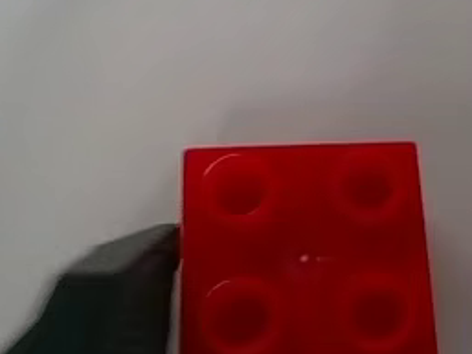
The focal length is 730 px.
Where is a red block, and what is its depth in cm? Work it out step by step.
Position in the image: (302, 266)
Edge pixels: (181, 271), (429, 263)
Span in pixels = √((429 − 181)² + (271 − 263)²) = 248 px
True span ≈ 3.1 cm
Distance = focal length × true span ÷ span in pixels = 730 × 3.1 ÷ 248 = 9.1 cm
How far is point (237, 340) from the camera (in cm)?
8.8
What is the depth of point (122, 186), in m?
0.11
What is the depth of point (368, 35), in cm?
12.5
